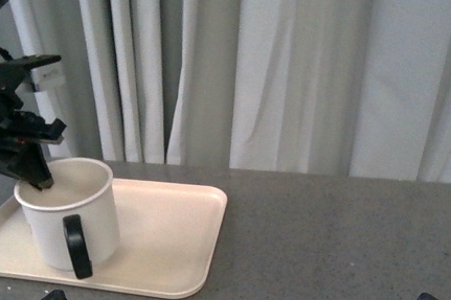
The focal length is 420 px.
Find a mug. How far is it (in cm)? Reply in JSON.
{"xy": [72, 218], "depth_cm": 40.1}
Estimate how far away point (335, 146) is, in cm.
65.1
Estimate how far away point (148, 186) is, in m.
0.626
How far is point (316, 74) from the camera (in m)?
0.571
